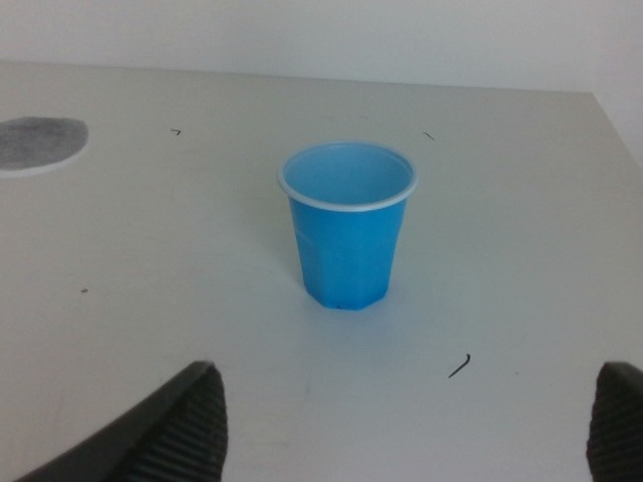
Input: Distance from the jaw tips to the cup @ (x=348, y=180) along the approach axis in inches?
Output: 9.3 inches
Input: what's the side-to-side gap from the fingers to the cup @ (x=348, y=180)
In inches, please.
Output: Left by 1.0 inches
